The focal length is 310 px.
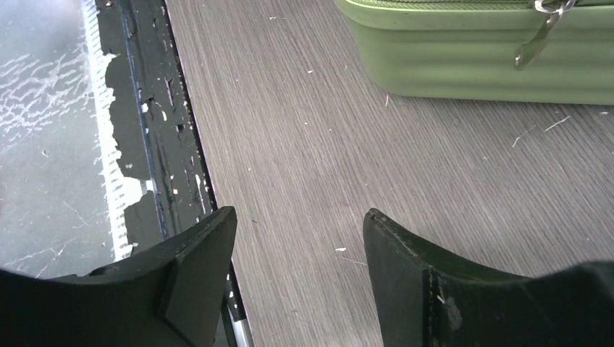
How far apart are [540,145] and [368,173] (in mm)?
116

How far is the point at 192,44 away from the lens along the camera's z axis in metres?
0.35

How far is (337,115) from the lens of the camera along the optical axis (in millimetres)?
266

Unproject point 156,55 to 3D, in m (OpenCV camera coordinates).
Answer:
(-0.171, -0.143, 0.363)

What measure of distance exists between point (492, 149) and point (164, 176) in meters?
0.30

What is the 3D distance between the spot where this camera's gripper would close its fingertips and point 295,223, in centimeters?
11.4

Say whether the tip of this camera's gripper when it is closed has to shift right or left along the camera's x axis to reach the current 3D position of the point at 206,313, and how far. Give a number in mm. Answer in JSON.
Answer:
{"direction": "left", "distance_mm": 30}

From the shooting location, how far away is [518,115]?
216 millimetres

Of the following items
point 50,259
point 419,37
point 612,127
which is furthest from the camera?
point 50,259

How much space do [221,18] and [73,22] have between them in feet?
0.86

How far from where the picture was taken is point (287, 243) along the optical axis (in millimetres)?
261

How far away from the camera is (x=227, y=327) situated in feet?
0.86

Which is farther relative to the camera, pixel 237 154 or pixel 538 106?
pixel 237 154

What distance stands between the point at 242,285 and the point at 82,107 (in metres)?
0.32

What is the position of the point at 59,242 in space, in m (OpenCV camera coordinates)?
(-0.282, 0.076, 0.359)

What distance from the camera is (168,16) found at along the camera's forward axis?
37.1 centimetres

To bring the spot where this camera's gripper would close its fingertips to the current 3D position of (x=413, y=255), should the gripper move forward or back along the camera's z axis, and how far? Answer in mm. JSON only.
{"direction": "back", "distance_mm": 62}

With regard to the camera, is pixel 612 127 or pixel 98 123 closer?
pixel 612 127

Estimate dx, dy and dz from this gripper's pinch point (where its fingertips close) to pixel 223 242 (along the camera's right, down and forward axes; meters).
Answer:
(-0.030, 0.009, -0.020)

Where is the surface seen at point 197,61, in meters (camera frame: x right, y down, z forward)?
(-0.115, -0.126, 0.338)

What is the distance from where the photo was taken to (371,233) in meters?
0.13

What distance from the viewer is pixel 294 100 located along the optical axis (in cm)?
28.4

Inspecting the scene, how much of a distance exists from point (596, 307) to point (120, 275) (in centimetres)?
8.3

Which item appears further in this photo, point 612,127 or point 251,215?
point 251,215

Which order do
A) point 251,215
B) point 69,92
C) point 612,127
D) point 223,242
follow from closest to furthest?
point 223,242 < point 612,127 < point 251,215 < point 69,92

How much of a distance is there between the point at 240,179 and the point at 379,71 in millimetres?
155

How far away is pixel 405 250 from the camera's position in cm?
9.2
